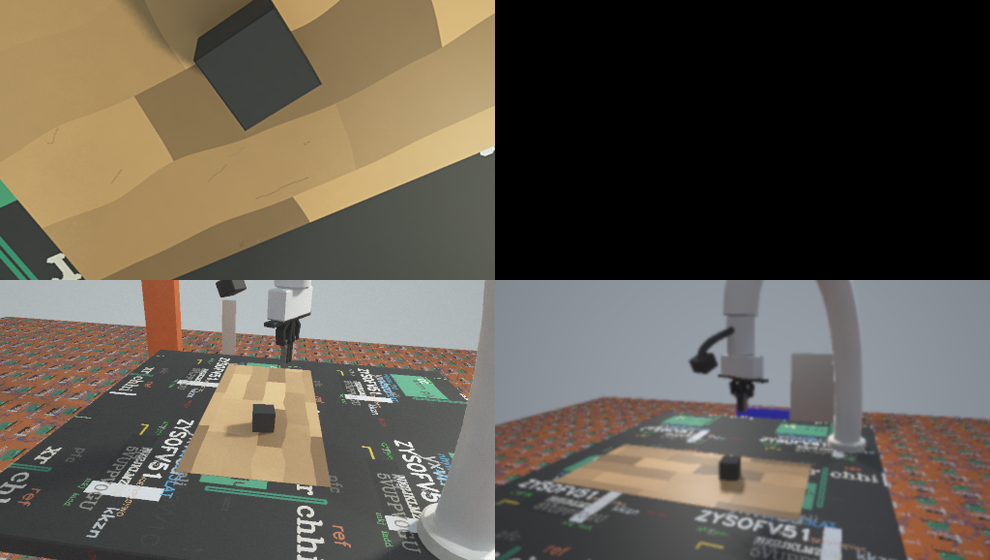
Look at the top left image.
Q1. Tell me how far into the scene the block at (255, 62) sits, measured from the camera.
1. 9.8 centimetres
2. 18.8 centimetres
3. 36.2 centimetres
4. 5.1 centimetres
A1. 2

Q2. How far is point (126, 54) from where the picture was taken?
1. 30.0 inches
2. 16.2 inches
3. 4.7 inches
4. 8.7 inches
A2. 4

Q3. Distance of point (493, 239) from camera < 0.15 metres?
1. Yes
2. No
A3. 2

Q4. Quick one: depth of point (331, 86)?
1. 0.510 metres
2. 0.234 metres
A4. 2

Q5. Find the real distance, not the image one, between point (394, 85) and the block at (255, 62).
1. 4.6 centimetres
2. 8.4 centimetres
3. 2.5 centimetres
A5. 2

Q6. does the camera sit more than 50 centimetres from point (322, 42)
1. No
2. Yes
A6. 1

